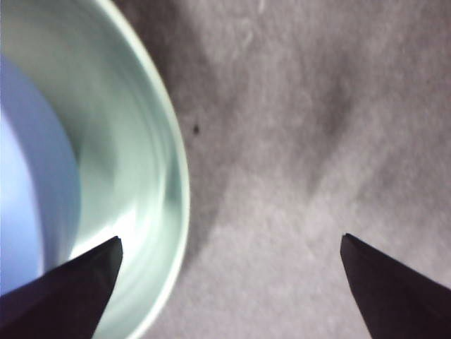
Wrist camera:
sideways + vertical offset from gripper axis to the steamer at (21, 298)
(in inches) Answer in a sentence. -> I can't spot any steamer.
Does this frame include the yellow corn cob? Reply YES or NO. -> NO
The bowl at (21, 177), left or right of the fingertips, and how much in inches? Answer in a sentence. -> My estimate is 2.2 inches left.
